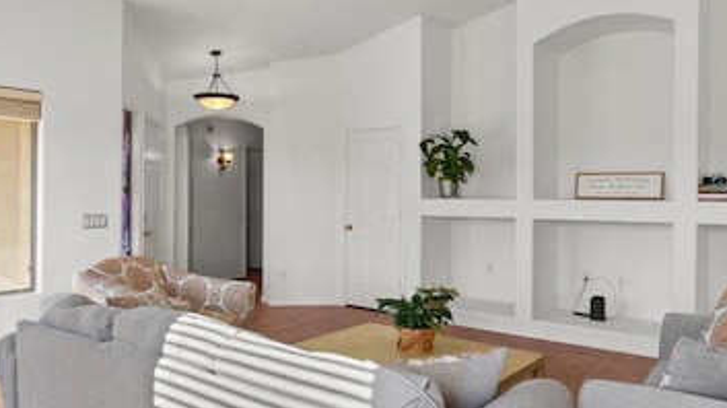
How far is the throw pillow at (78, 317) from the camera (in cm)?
225.6
